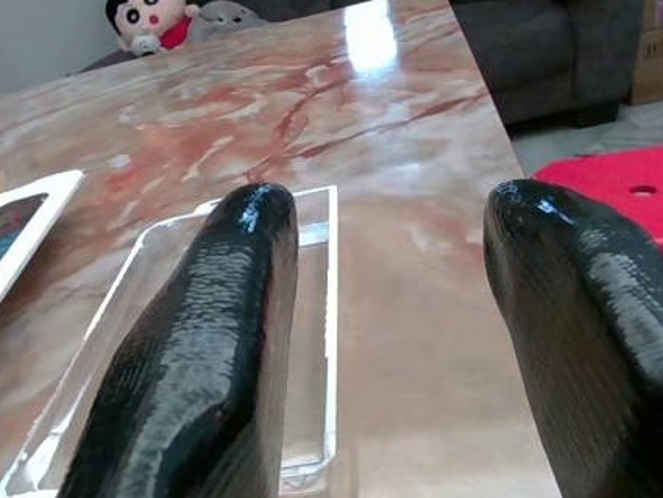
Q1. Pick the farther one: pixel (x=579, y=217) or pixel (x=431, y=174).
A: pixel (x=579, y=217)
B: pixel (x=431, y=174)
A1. B

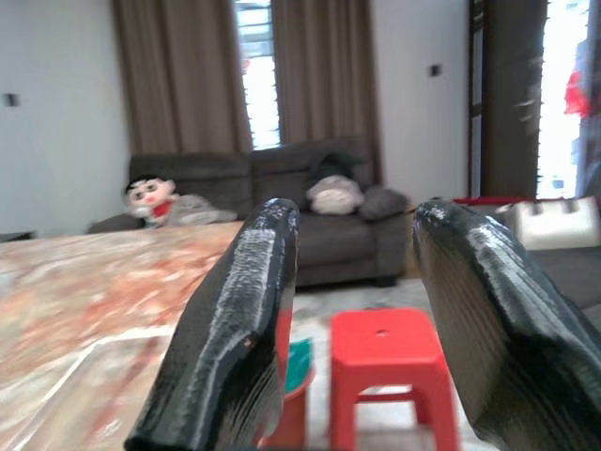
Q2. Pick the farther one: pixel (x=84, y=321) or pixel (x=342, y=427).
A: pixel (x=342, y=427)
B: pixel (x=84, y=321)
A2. A

